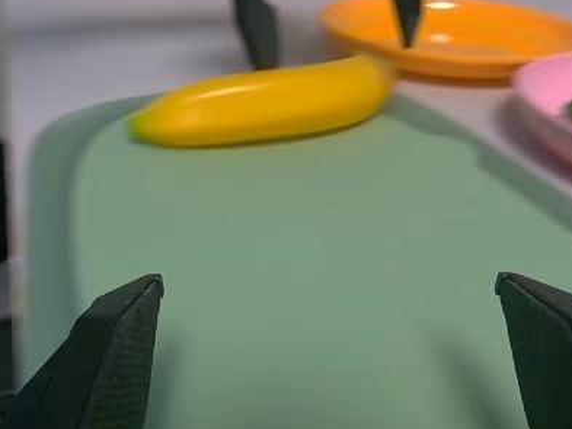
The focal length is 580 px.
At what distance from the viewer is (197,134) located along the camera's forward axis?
27.6cm

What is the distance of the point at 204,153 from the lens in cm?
28.3

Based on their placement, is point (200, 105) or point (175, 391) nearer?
point (175, 391)

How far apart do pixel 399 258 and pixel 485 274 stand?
32 millimetres

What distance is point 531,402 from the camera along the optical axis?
4.26 inches

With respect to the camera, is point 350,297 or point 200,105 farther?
point 200,105

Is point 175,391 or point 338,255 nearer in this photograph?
point 175,391

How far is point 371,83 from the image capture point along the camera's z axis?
0.313 metres

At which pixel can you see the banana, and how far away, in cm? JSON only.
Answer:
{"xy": [261, 99], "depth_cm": 28.0}

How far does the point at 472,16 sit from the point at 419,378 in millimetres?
369

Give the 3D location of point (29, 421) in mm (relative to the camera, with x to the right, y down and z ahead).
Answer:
(-36, 29, 78)

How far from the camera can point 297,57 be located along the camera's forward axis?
423 millimetres

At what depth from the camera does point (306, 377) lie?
16.7 centimetres

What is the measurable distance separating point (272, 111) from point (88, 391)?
0.213 metres

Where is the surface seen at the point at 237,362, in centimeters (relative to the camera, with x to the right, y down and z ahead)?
(-1.5, 4.5, 17.1)

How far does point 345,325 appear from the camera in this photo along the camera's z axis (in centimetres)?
18.6

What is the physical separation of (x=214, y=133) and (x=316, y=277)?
4.05 inches

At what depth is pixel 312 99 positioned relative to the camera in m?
0.290
